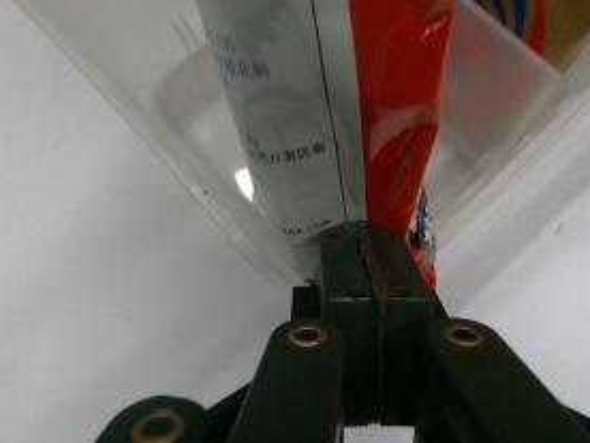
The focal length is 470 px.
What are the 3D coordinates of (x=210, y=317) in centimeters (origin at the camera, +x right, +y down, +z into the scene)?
(-3.2, 3.6, 17.6)

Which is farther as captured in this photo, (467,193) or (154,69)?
(154,69)

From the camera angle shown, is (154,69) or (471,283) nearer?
(471,283)

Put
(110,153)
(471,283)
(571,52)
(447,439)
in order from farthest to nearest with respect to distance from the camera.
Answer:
(110,153), (471,283), (571,52), (447,439)

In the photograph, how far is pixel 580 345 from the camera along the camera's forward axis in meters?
0.162

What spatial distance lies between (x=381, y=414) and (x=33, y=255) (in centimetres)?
16.3

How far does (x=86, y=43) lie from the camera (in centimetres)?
21.3

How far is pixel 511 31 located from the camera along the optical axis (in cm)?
13.9

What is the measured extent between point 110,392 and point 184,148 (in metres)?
0.098

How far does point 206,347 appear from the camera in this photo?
17.3cm

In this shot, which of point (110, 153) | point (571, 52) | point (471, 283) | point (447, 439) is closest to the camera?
point (447, 439)

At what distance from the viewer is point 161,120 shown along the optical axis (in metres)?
0.197

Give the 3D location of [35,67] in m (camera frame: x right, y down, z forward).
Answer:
(-0.116, -0.069, 0.212)

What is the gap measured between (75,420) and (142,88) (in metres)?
0.135

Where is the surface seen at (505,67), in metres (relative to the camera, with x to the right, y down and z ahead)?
(0.061, -0.045, 0.134)

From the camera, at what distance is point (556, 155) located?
0.593ft

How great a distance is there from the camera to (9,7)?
0.222 metres

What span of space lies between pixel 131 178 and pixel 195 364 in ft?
0.262

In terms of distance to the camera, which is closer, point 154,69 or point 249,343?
point 249,343

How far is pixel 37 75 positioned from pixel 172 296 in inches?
4.69

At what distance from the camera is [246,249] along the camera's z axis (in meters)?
0.180

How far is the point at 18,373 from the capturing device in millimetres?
177

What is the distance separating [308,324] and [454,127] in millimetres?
128
